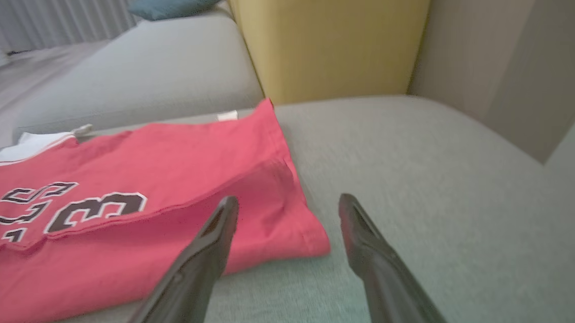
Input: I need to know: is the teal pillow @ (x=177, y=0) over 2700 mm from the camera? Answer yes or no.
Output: No
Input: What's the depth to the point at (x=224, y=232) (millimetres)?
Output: 86 mm from the camera.
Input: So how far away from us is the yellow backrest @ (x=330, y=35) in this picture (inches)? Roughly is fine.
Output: Around 18 in.
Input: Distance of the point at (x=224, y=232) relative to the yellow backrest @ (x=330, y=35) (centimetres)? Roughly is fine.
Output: About 46 cm.
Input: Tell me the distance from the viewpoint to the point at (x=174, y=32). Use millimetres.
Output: Roughly 1000 mm.
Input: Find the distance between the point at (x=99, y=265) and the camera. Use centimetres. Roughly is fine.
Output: Roughly 17 cm.
